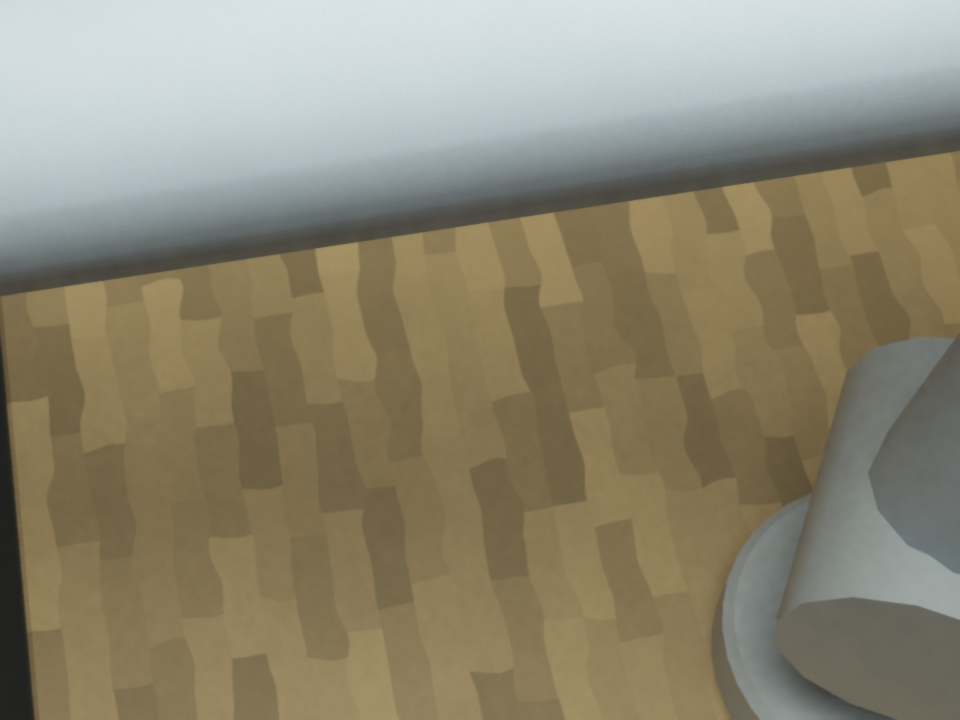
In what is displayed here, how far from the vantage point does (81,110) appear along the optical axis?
0.428 metres

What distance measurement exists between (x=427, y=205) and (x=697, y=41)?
0.224 ft

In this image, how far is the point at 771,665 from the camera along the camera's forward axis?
2.602 feet

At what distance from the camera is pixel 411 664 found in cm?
82.0

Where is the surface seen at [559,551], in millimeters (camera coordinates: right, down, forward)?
(33, 79, 849)

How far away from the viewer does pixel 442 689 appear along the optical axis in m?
0.816

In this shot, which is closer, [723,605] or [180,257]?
[180,257]

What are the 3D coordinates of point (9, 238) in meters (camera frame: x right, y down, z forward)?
(-0.102, -0.026, 0.443)

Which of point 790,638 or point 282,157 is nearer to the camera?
point 282,157

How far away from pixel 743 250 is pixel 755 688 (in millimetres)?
224

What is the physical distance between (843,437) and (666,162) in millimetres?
318

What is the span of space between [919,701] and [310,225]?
0.373 meters

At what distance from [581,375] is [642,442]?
0.041 meters

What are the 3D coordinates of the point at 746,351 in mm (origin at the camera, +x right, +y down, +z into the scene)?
(117, -4, 901)

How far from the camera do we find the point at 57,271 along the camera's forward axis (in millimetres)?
455

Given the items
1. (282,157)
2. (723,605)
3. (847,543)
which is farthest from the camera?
(723,605)

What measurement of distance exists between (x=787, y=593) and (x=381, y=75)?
34.5 centimetres

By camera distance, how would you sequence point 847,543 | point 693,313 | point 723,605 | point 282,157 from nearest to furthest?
point 282,157, point 847,543, point 723,605, point 693,313

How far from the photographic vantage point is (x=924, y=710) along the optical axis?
72.8cm

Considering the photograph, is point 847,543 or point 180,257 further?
point 847,543

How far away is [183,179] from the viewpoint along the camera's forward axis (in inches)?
16.97

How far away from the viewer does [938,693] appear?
71.2 centimetres

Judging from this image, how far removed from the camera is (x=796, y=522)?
2.701 ft
